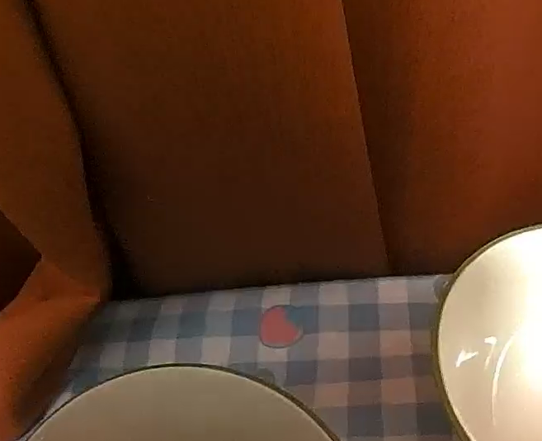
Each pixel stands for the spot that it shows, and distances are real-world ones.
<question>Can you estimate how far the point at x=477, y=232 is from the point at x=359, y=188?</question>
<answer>roughly 69 mm</answer>
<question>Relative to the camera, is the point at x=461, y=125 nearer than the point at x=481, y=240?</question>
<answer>Yes.</answer>
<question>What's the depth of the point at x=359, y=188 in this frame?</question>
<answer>About 220 mm from the camera.</answer>
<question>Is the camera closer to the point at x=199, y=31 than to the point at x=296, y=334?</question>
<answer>Yes.</answer>
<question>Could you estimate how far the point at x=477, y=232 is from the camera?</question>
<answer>240 mm.</answer>
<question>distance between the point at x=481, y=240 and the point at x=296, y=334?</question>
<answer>They're about 105 mm apart.</answer>
